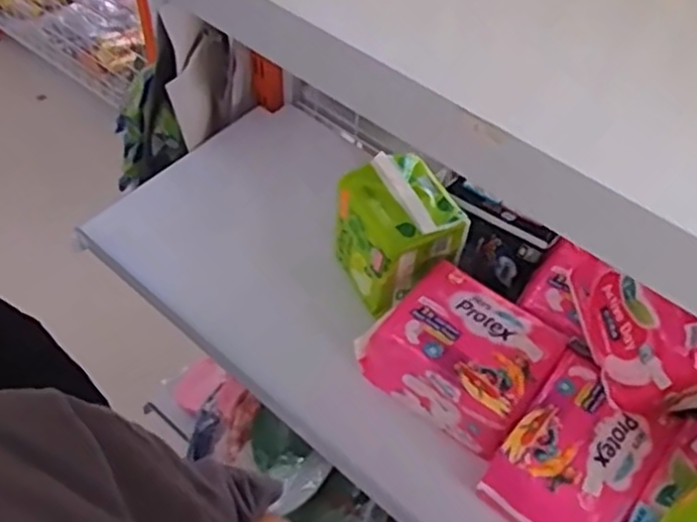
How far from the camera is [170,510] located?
0.28m

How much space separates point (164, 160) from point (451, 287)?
1.251 ft

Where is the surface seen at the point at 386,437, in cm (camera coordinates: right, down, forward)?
(4.0, 18.6, 77.1)

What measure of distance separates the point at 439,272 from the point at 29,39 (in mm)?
1956

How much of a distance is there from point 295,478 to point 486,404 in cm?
30.8

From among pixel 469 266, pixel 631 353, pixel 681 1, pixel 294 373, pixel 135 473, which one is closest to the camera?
pixel 135 473

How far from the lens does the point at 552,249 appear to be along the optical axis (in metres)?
0.64

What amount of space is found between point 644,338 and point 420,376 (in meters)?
0.17

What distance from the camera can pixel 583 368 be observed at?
1.878ft

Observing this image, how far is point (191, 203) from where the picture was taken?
0.85 m

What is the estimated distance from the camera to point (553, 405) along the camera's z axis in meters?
0.55

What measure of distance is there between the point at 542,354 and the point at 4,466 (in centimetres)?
43.2

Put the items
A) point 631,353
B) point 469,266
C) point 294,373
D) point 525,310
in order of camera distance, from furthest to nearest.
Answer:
point 294,373 → point 469,266 → point 525,310 → point 631,353

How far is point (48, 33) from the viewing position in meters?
2.07

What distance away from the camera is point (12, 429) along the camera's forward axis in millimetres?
238

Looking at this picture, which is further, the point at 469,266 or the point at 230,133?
the point at 230,133

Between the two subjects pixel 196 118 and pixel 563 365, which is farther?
pixel 196 118

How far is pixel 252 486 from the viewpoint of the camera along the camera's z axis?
387 mm

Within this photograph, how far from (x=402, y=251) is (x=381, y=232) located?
0.03 metres

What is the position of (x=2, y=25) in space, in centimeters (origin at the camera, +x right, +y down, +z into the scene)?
(-106.1, -72.2, 216.5)

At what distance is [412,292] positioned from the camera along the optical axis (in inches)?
24.71

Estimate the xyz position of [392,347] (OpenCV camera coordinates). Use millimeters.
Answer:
(35, 68, 578)

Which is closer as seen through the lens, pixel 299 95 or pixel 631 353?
pixel 631 353
